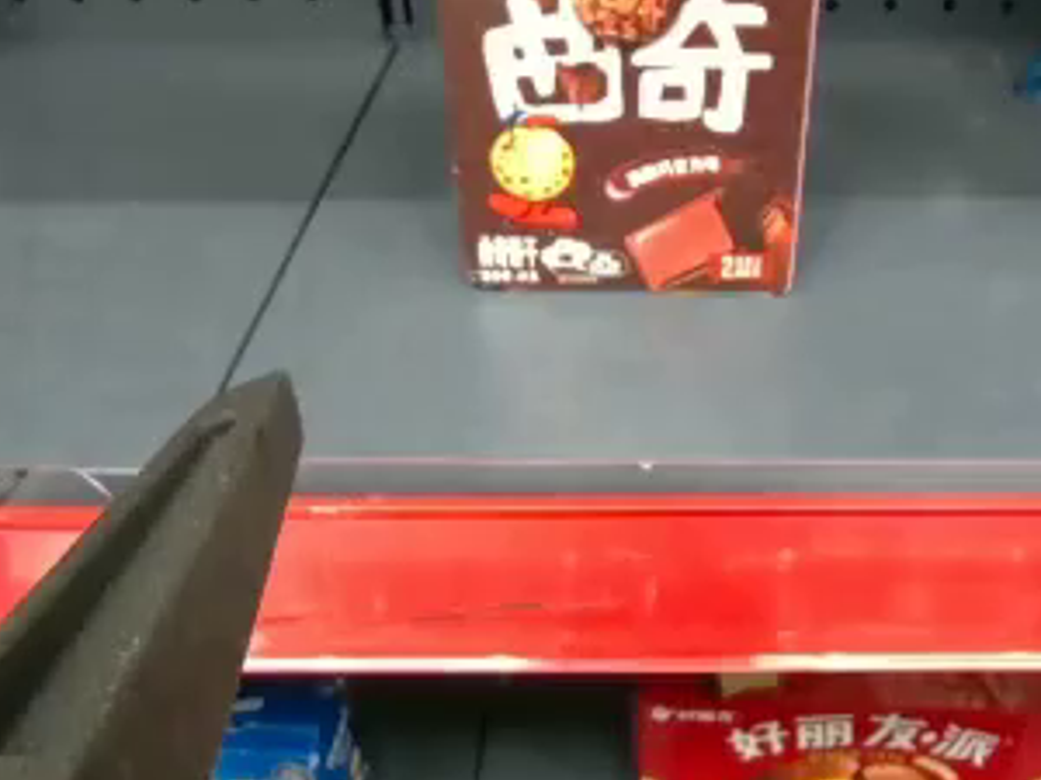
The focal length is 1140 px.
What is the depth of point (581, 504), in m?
0.256
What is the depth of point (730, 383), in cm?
28.4
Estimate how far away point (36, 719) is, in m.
0.080
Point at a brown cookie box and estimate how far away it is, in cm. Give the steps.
Location: (622, 53)
Endpoints: (445, 60), (813, 60)
Span in pixels = 813 − 445 = 368 px
True span ≈ 9.2 cm
Depth = focal length × true span / span in pixels = 1140 × 9.2 / 368 = 28.5 cm
